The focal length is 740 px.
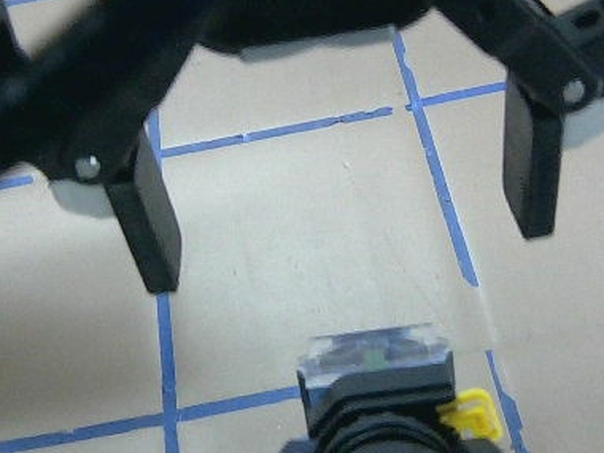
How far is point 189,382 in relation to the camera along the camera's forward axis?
0.549m

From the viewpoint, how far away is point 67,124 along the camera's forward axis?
142 mm

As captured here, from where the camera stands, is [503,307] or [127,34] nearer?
[127,34]

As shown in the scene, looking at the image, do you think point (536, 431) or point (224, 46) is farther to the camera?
point (536, 431)

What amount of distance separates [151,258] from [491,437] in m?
0.096

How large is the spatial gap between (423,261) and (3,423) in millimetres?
335

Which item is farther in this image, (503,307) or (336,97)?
(336,97)

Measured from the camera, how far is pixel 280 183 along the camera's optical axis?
2.022 ft

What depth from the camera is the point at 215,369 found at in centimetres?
55.1

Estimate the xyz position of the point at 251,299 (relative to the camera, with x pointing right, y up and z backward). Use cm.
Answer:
(-3.8, -5.6, -57.3)

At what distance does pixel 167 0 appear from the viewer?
0.425 ft

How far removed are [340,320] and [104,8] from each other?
0.441m

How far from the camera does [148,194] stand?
0.609 ft

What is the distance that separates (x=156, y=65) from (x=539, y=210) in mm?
108

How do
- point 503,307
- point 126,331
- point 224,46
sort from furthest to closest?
point 126,331, point 503,307, point 224,46

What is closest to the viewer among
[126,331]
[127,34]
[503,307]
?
[127,34]

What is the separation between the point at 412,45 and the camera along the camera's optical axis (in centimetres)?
66.1

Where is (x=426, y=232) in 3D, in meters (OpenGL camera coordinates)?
(0.098, -0.005, -0.578)

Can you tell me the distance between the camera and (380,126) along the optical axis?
627mm

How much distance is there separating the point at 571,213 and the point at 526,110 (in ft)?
1.377

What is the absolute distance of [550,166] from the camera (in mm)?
184

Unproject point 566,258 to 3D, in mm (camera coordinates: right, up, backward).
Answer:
(199, -24, -550)

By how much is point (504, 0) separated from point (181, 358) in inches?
17.92
